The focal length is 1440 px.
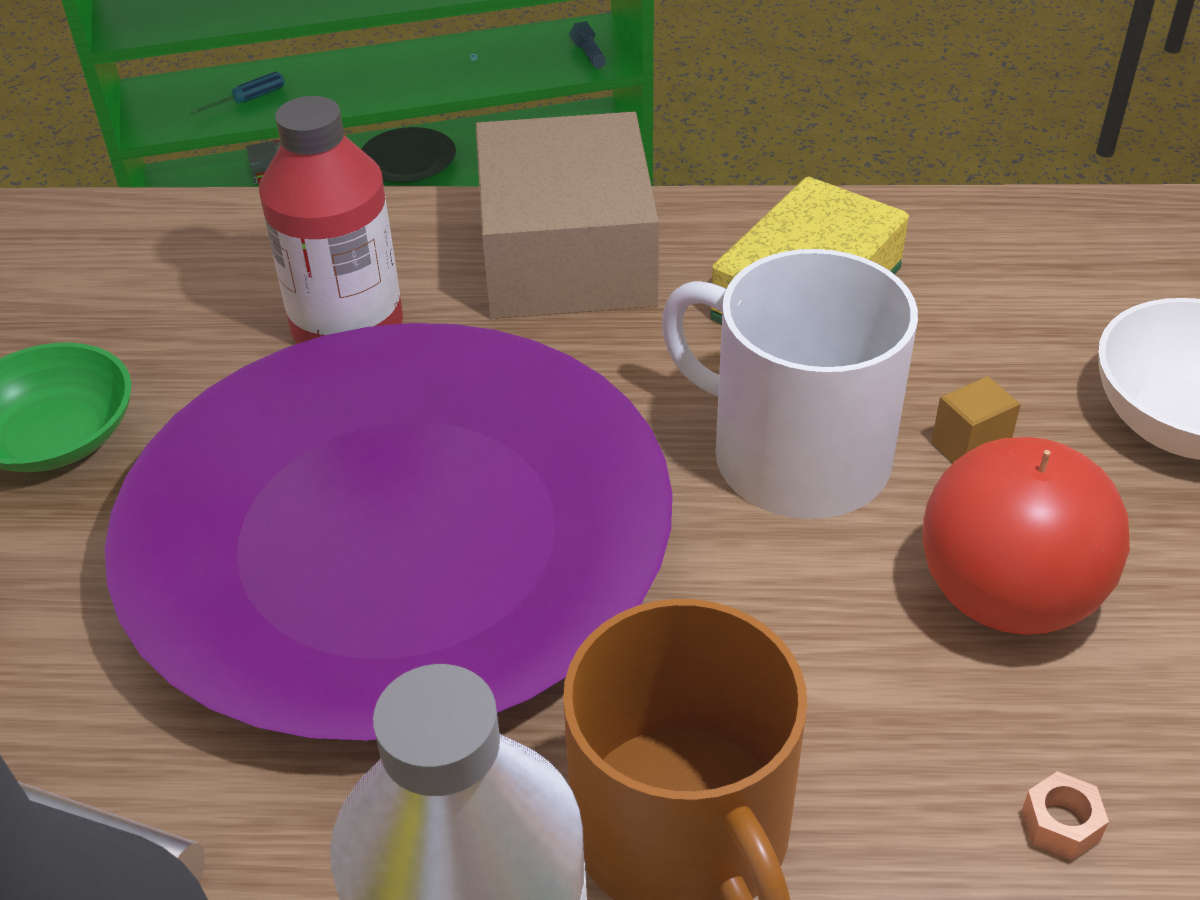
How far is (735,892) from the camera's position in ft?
1.632

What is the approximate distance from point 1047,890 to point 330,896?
26.1 centimetres

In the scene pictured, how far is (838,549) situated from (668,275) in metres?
0.211

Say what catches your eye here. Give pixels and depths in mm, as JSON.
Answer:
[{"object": "mug", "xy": [799, 411], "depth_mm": 608}, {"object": "bottle", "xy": [328, 225], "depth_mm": 682}]

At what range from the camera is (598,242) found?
0.730 meters

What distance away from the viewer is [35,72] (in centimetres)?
259.7

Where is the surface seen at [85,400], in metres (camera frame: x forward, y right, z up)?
(0.713, -0.255, 0.025)

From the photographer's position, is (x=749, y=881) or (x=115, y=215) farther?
(x=115, y=215)

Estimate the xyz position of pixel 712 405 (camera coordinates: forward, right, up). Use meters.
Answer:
(0.708, 0.055, 0.022)

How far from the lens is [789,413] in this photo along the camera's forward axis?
611 millimetres

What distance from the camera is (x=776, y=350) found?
26.98 inches

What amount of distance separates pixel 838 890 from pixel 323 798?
0.648ft

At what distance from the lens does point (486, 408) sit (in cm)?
69.8

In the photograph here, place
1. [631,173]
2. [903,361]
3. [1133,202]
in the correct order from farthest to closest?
[1133,202]
[631,173]
[903,361]

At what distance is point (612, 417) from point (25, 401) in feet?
0.960

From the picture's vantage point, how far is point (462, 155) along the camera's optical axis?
2098mm

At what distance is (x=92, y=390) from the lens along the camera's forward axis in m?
0.714

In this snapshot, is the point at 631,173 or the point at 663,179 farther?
the point at 663,179
